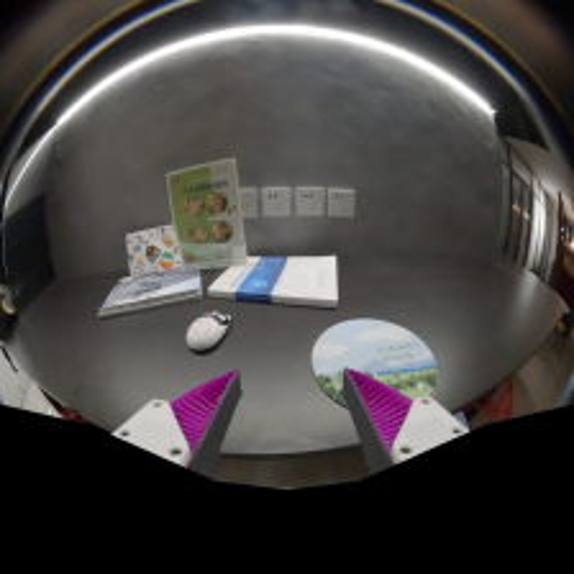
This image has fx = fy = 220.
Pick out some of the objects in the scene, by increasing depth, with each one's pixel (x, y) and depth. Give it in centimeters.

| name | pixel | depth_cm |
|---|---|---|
| round landscape mouse pad | [385, 352] | 33.5 |
| white computer mouse | [203, 334] | 34.8 |
| gray book | [137, 293] | 51.1 |
| white box with blue band | [288, 280] | 54.5 |
| green menu sign | [203, 201] | 57.0 |
| white patterned card | [149, 249] | 63.8 |
| white wall socket | [247, 196] | 64.0 |
| white wall socket | [275, 201] | 65.5 |
| white wall socket | [308, 201] | 66.1 |
| white wall socket | [342, 203] | 67.1 |

